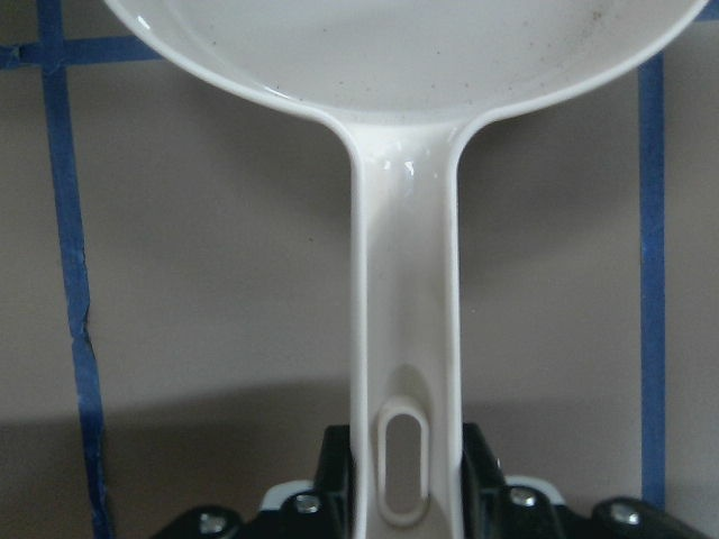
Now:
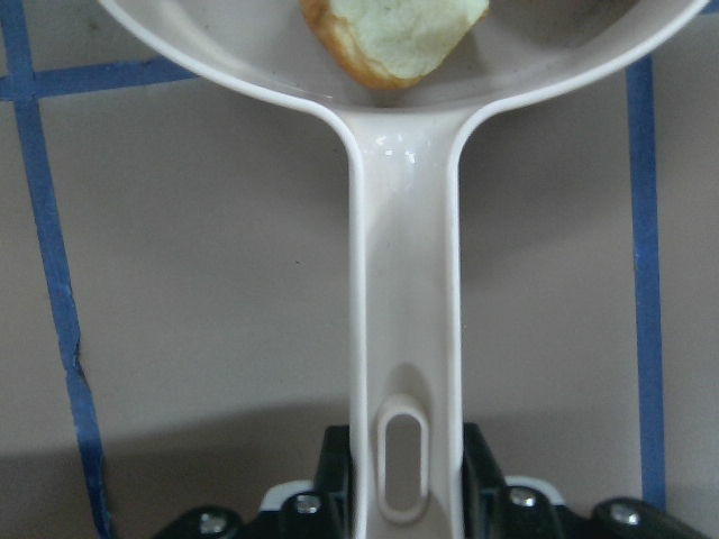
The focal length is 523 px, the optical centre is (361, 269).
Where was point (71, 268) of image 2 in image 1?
[85, 235]
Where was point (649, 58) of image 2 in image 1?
[660, 59]
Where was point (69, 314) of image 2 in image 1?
[80, 281]
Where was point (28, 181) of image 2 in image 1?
[50, 146]
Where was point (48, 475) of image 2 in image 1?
[46, 444]
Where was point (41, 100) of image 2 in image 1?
[68, 67]
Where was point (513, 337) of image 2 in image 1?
[520, 324]
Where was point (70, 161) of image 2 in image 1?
[92, 128]
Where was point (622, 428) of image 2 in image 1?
[624, 421]
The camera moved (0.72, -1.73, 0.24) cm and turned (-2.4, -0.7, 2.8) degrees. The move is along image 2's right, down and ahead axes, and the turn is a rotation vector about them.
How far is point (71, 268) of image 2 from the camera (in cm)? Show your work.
In image 1: (85, 235)
Lens distortion: small
With the camera's turn undone = (85, 235) rotated by (2.4, 0.7, -2.8) degrees = (90, 227)
Shift in y = 227 − 268 = -41 px
Pixels from centre = 227 − 269 = -42 px
Depth = (focal length × move down − pixels from centre × move ahead) / shift = (523 × (-1.73) − (-42) × 0.24) / (-41) = (-904.79 − (-10.08)) / (-41) = -894.71 / (-41) = 21.8 cm
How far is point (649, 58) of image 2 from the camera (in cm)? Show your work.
In image 1: (660, 59)
Lens distortion: small
With the camera's turn undone = (660, 59) rotated by (2.4, 0.7, -2.8) degrees = (663, 16)
Shift in y = 16 − 58 = -42 px
Pixels from centre = 16 − 269 = -253 px
Depth = (focal length × move down − pixels from centre × move ahead) / shift = (523 × (-1.73) − (-253) × 0.24) / (-42) = (-904.79 − (-60.72)) / (-42) = -844.07 / (-42) = 20.1 cm
